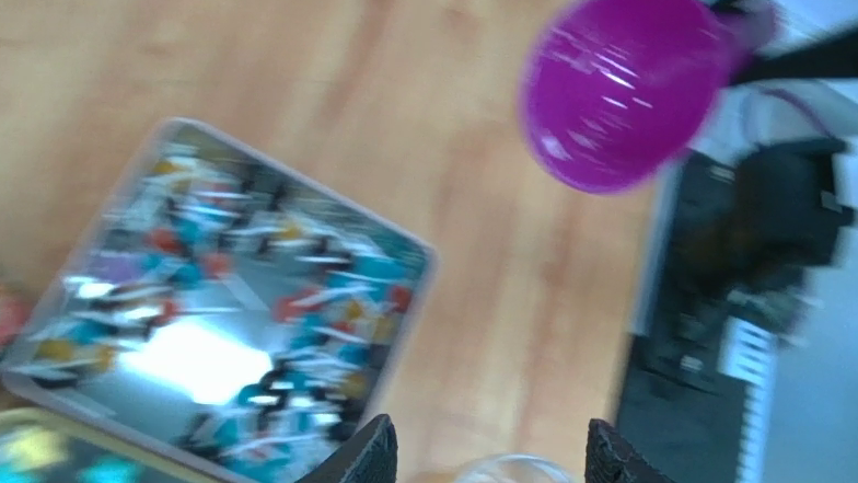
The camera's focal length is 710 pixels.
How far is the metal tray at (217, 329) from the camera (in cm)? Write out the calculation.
Physical size ~ 18.5 cm
Edges: (83, 244), (375, 397)
Size in pixels = sqrt((375 - 83)**2 + (397 - 244)**2) = 330 px
Depth = focal length * physical size / size in pixels = 710 * 18.5 / 330 = 39.8 cm
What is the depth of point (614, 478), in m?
0.113
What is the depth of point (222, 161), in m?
0.424
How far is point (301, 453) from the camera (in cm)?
41.8
